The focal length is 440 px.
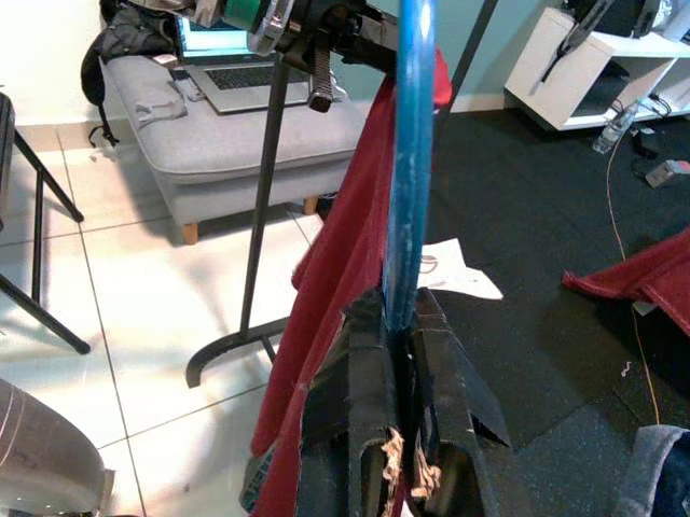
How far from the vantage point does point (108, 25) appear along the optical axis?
1017 millimetres

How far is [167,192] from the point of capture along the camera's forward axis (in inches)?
36.99

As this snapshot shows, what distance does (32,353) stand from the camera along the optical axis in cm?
88.2

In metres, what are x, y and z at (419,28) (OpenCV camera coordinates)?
(0.012, -0.034, 0.067)

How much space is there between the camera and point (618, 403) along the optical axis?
107.9cm

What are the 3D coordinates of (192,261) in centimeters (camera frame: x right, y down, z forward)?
(-38.3, 2.1, 110.2)

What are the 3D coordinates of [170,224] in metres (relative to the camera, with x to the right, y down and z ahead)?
(-0.465, -0.076, 1.172)

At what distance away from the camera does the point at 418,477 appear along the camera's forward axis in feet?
0.21

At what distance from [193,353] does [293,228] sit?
0.47m

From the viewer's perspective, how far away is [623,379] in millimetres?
1129

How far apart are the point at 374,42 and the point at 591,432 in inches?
42.55

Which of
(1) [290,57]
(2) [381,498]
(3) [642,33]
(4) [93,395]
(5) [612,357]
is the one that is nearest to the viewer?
(2) [381,498]

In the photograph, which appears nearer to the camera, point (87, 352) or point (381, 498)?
point (381, 498)

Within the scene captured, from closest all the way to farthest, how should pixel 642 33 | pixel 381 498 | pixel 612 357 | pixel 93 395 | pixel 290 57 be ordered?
pixel 381 498, pixel 290 57, pixel 93 395, pixel 612 357, pixel 642 33

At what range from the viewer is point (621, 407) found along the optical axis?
3.512ft

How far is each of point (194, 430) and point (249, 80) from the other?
2.600ft

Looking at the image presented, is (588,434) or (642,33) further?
(642,33)

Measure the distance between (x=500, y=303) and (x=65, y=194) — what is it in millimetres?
1175

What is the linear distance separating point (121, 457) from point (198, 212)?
1.721 feet

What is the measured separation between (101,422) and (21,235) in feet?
1.79

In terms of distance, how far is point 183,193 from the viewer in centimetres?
95.0

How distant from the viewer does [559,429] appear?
1.00 meters
